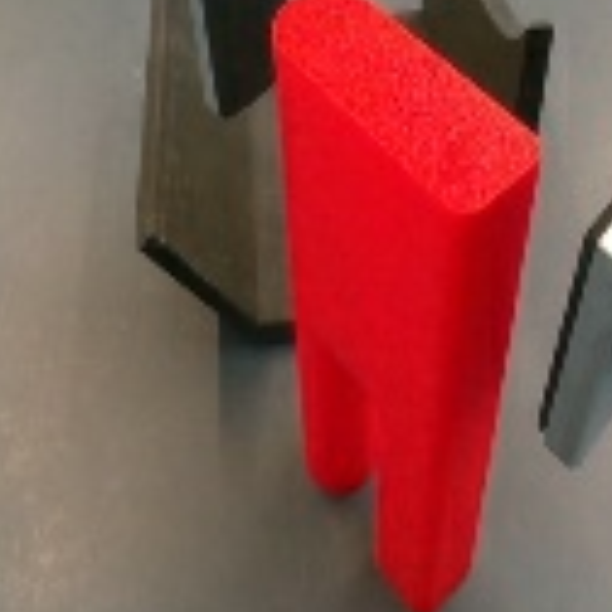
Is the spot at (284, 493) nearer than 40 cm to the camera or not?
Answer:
yep
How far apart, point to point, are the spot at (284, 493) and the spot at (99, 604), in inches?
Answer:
I get 2.0 in.
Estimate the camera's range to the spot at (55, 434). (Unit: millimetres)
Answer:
Somewhere near 217 mm.
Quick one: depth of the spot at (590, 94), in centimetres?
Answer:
The spot at (590, 94) sits about 28.4 cm away.
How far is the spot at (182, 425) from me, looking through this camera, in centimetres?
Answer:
Maybe 21.6 cm.
